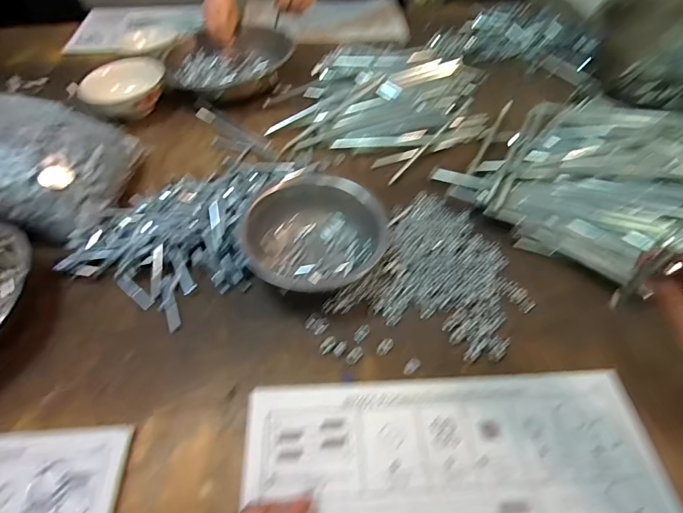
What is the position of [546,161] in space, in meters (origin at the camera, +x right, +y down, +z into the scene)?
(0.316, -0.146, 0.596)

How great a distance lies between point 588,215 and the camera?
53.5 centimetres

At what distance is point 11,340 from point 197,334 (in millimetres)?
227

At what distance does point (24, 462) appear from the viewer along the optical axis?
1.199ft

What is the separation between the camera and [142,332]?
1.497 ft

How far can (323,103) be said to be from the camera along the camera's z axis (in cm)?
71.3

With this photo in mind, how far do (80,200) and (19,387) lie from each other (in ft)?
0.779

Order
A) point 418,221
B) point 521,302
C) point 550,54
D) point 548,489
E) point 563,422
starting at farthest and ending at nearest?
point 550,54 > point 418,221 > point 521,302 > point 563,422 > point 548,489

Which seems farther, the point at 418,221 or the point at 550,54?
the point at 550,54

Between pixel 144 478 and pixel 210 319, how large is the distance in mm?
174

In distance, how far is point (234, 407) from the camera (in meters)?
0.404

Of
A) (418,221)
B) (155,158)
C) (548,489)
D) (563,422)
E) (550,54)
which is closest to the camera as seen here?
(548,489)

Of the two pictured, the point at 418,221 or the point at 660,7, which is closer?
the point at 418,221

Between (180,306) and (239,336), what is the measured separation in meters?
0.086

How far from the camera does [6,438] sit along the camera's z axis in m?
0.386

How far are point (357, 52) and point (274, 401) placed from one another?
771 mm

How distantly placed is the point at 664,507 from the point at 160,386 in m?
0.488

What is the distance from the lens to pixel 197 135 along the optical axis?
715 millimetres

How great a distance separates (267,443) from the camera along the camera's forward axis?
0.374 meters

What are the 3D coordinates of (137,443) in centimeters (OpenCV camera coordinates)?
(-19.6, 18.0, 37.1)

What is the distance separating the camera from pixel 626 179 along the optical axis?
1.783 feet

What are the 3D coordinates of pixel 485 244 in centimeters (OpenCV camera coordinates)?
(19.3, -1.6, 51.8)

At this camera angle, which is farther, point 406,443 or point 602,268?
point 602,268
